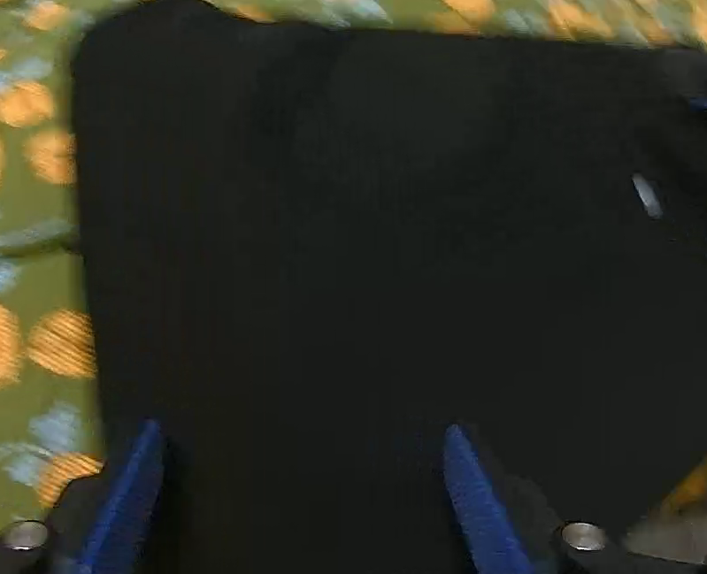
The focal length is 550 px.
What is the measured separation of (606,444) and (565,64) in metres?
0.167

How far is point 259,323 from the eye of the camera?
6.49 inches

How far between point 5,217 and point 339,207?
0.431 feet

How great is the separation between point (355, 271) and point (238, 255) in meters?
0.038

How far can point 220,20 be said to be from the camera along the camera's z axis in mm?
221

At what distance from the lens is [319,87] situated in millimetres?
205

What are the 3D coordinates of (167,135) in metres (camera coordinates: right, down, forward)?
(-0.069, -0.057, 0.192)

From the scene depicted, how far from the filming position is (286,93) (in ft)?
0.662

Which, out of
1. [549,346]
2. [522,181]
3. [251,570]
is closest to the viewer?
[251,570]

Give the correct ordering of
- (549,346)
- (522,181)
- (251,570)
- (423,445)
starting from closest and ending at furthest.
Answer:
(251,570) < (423,445) < (549,346) < (522,181)

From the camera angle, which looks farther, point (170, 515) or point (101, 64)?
point (101, 64)

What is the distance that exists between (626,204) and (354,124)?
11.7cm

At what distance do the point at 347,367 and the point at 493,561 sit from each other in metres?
0.084

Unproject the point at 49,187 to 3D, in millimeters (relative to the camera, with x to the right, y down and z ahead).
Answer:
(-121, -40, 192)

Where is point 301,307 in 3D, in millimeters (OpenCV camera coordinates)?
(-16, 6, 169)

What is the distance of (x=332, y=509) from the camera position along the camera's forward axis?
5.59 inches

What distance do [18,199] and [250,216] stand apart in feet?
0.328

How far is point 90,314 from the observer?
0.161 meters

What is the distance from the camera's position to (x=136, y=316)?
162 millimetres

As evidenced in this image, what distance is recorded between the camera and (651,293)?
0.193 metres

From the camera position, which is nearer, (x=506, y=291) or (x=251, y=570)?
(x=251, y=570)

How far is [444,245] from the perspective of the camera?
0.608 feet
